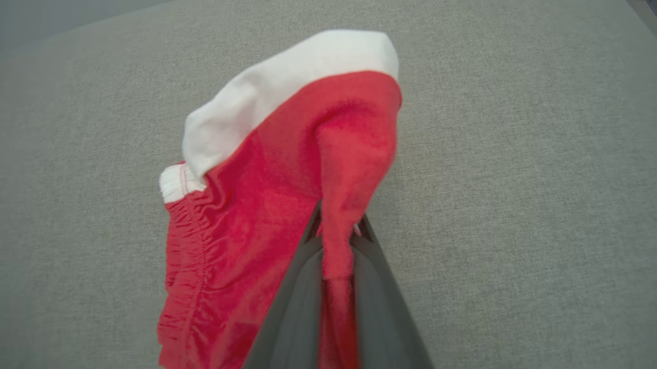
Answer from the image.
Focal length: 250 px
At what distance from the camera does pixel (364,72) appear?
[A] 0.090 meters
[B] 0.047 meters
A
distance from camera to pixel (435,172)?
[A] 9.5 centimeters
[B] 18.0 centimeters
B
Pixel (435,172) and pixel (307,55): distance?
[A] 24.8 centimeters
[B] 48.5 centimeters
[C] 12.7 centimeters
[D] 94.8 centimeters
C
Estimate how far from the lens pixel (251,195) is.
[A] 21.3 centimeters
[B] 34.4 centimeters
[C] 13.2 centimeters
C
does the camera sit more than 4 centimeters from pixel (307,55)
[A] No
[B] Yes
B
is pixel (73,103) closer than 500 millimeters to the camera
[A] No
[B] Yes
B
